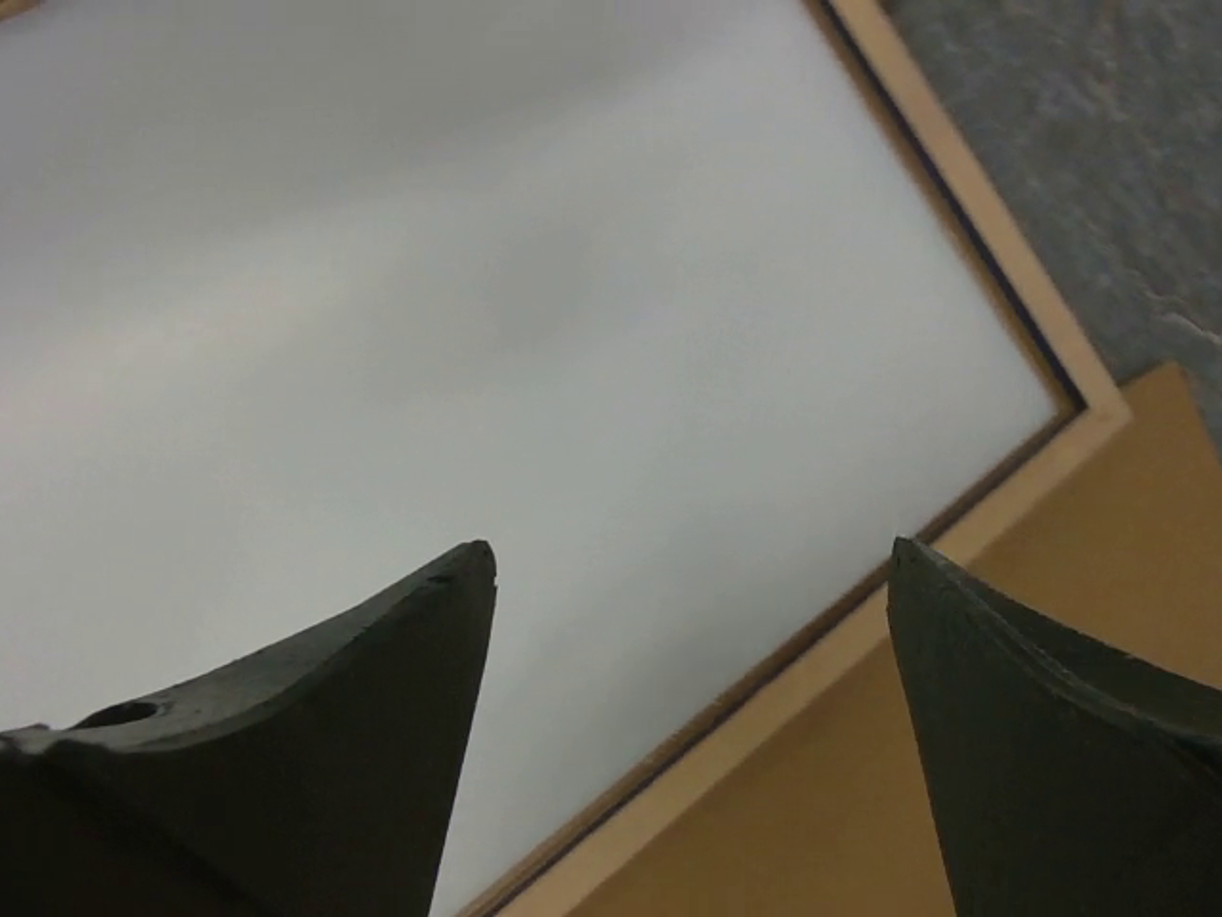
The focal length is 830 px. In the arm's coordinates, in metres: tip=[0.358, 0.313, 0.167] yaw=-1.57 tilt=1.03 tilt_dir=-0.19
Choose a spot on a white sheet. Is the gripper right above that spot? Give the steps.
White sheet: at (386, 277)
Where the gripper would land: (570, 557)
Error right in the image ≈ -0.063 m
Error up in the image ≈ 0.093 m
Image right, in the arm's axes = (cos(yaw), sin(yaw)) = (cos(-1.57), sin(-1.57)) = (0.001, -1.000)
Image up, in the arm's axes = (-sin(yaw), cos(yaw)) = (1.000, 0.001)
Move = error right * image right + error up * image up = -0.063 * (0.001, -1.000) + 0.093 * (1.000, 0.001) = (0.093, 0.063) m
New position = tip + move = (0.358, 0.313) + (0.093, 0.063) = (0.451, 0.376) m
Distance to move = sqrt(0.093^2 + 0.063^2) = 0.112 m
Lined up (within 0.02 m)? 0.112 >= 0.02, so no
